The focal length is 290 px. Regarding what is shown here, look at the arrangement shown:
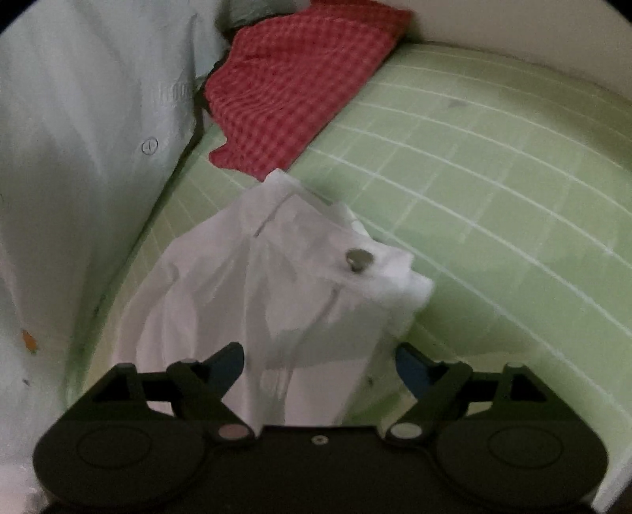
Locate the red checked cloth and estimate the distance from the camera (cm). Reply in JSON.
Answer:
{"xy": [300, 79], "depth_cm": 28.0}

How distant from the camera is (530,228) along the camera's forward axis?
15.0 cm

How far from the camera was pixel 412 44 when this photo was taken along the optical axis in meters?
0.277

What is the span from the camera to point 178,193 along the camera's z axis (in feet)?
1.355

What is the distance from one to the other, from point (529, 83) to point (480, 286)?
21.5 centimetres

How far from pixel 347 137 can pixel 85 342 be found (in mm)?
621

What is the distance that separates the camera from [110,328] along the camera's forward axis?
0.391m

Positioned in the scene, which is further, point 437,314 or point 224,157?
point 224,157

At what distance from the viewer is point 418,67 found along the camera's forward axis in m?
0.254

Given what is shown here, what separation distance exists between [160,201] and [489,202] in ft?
1.606

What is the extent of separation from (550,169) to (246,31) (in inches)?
15.88

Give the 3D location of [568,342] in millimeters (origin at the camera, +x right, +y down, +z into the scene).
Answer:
(140, 39, 119)

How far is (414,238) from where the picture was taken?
18.9 cm

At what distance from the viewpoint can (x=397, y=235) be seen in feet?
0.645

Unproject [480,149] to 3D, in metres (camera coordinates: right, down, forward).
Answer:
(0.120, -0.095, 0.186)

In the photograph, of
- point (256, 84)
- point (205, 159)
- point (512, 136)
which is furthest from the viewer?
point (205, 159)

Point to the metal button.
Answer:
[358,260]

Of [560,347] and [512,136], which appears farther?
[512,136]

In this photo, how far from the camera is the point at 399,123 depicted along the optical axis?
0.235 metres
